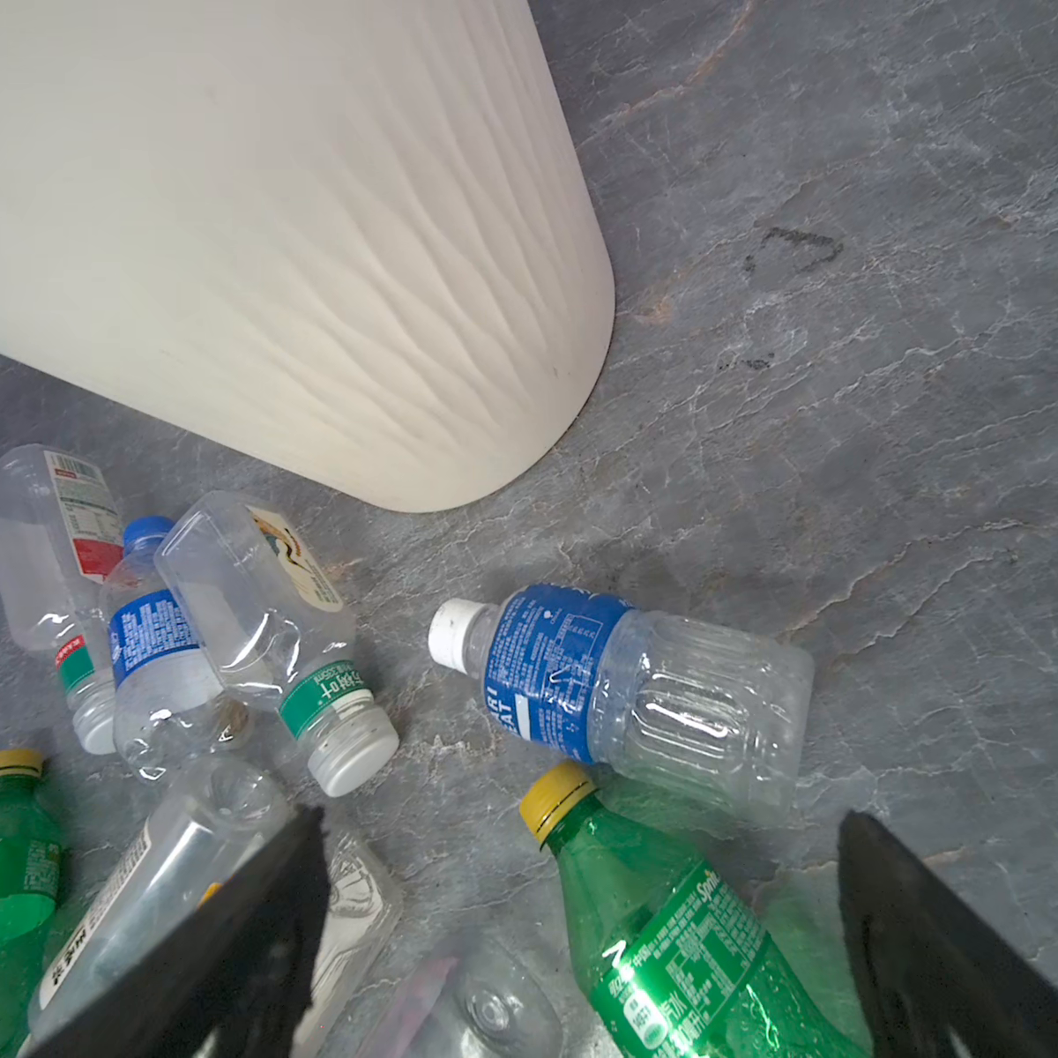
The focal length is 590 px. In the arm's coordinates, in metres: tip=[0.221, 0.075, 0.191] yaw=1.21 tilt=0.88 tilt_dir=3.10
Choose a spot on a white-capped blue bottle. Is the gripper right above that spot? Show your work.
White-capped blue bottle: pixel (662, 696)
Spot straight below the gripper: (705, 791)
Gap right in the image: about -0.011 m
Gap up in the image: about 0.030 m
Image right, in the arm's axes = (cos(yaw), sin(yaw)) = (cos(1.21), sin(1.21)) = (0.353, 0.936)
Image up, in the arm's axes = (-sin(yaw), cos(yaw)) = (-0.936, 0.353)
Move = gap right * image right + gap up * image up = -0.011 * (0.353, 0.936) + 0.030 * (-0.936, 0.353) = (-0.032, 0.000) m
Goal = tip + move = (0.221, 0.075) + (-0.032, 0.000) = (0.189, 0.075) m
Length of the move = sqrt((-0.032)^2 + 0.000^2) = 0.032 m
Lined up (within 0.02 m)? 0.032 >= 0.02, so no
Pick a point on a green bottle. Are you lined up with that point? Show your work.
Green bottle: pixel (686, 979)
Spot straight below the gripper: (705, 791)
Gap right in the image: about -0.008 m
Gap up in the image: about -0.051 m
Image right, in the arm's axes = (cos(yaw), sin(yaw)) = (cos(1.21), sin(1.21)) = (0.353, 0.936)
Image up, in the arm's axes = (-sin(yaw), cos(yaw)) = (-0.936, 0.353)
Move = gap right * image right + gap up * image up = -0.008 * (0.353, 0.936) + (-0.051) * (-0.936, 0.353) = (0.045, -0.025) m
Goal = tip + move = (0.221, 0.075) + (0.045, -0.025) = (0.266, 0.050) m
Length of the move = sqrt(0.045^2 + (-0.025)^2) = 0.051 m
Lined up (within 0.02 m)? 0.051 >= 0.02, so no
